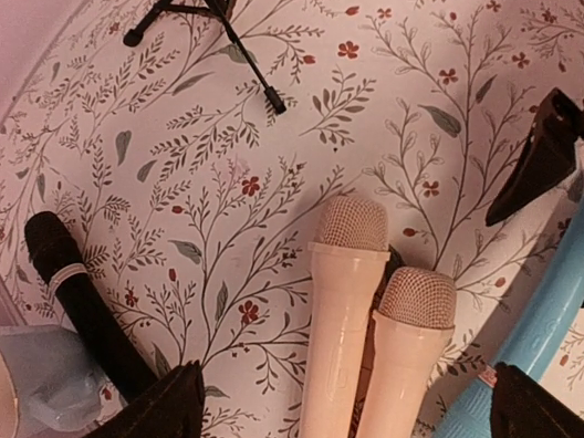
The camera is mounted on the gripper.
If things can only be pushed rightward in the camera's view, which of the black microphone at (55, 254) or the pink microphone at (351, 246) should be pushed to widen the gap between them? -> the pink microphone
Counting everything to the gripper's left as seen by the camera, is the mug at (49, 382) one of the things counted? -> yes
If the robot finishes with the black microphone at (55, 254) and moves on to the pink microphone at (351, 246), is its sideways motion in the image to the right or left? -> right
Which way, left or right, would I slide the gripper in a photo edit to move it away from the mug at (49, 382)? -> right
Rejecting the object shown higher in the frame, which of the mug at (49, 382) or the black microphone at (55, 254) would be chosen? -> the mug
